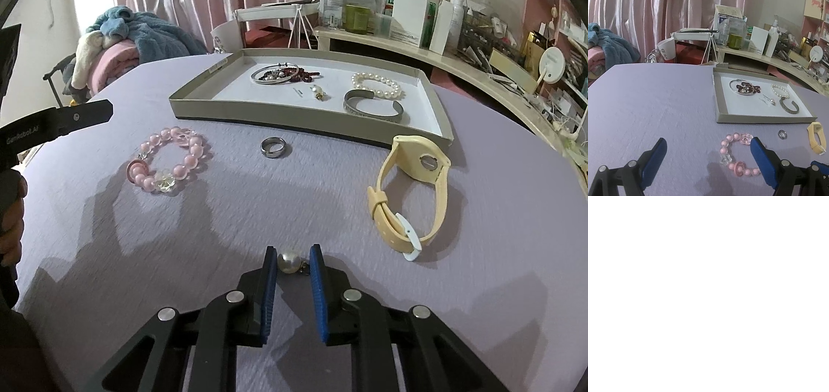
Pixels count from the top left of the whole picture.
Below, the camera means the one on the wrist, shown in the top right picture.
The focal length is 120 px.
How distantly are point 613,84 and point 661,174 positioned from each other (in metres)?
0.323

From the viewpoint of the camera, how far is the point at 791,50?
2.566ft

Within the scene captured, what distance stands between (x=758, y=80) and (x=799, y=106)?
0.166m

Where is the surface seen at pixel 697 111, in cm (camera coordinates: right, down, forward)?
(-2.3, 2.7, 23.9)

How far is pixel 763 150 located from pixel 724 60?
0.718 metres

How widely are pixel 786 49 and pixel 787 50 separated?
0.056ft

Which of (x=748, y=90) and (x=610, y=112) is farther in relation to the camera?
(x=748, y=90)

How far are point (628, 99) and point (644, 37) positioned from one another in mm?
876

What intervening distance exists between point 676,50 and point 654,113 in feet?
1.817

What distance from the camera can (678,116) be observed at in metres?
0.222

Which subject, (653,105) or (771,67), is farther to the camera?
(771,67)

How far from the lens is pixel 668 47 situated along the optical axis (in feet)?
1.817

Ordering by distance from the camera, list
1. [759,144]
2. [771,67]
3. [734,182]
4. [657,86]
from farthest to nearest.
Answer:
1. [771,67]
2. [657,86]
3. [734,182]
4. [759,144]

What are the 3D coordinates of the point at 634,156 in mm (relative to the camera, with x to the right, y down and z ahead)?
(-120, 91, 144)

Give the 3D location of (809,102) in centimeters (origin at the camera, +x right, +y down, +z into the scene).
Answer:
(39.6, 0.7, 33.5)

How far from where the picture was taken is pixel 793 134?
0.211m

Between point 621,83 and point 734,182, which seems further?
point 621,83

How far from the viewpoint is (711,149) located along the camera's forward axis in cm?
17.6

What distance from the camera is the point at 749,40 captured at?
2.275 ft

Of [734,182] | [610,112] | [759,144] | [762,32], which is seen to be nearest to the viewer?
[759,144]

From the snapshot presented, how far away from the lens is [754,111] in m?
0.257

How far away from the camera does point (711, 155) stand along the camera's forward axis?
169mm

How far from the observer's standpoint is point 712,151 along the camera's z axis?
17.3 centimetres
